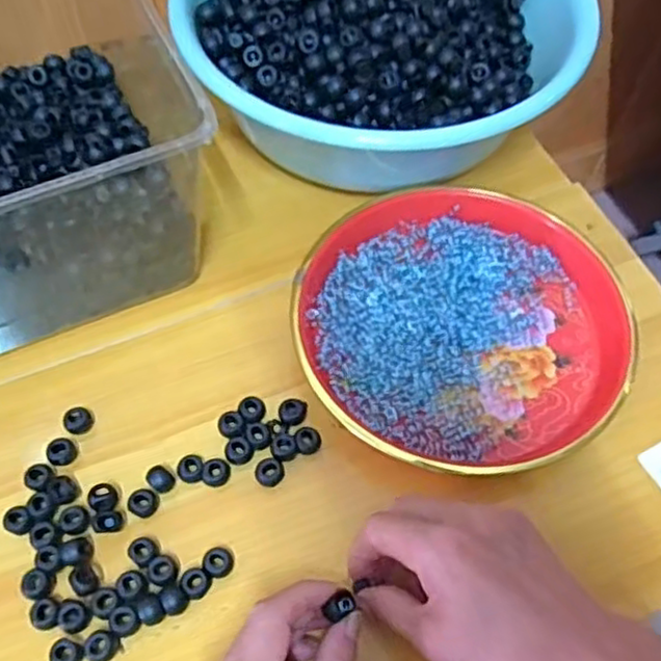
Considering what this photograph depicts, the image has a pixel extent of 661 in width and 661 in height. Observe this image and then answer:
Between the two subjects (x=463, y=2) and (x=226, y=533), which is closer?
(x=226, y=533)

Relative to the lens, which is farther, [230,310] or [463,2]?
[463,2]

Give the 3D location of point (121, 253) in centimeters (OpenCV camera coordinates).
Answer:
(-13.3, -4.7, 44.9)

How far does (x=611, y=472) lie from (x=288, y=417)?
0.676 ft

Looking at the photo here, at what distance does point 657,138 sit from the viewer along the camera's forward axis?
1076mm

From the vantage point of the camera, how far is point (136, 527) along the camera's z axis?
0.411m

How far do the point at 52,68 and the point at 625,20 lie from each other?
0.757m

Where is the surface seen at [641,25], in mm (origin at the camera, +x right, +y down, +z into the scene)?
(400, -386, 979)

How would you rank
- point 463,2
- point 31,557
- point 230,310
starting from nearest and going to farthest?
point 31,557, point 230,310, point 463,2

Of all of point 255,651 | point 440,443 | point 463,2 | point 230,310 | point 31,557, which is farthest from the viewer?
point 463,2

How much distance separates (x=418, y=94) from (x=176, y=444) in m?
0.301

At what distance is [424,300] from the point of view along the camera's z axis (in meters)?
0.484

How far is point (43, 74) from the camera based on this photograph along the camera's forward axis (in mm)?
578

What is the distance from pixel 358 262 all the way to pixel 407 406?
0.114m

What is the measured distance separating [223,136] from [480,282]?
0.244 metres

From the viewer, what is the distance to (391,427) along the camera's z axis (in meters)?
0.442

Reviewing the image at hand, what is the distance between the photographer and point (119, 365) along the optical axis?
476 millimetres

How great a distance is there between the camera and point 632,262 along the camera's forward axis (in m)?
0.528

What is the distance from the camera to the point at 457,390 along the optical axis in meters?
0.459

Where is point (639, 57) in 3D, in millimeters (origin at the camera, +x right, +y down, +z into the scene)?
(413, -359, 1014)

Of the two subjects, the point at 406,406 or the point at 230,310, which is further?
the point at 230,310

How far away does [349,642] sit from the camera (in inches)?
13.44

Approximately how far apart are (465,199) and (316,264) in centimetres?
12.2
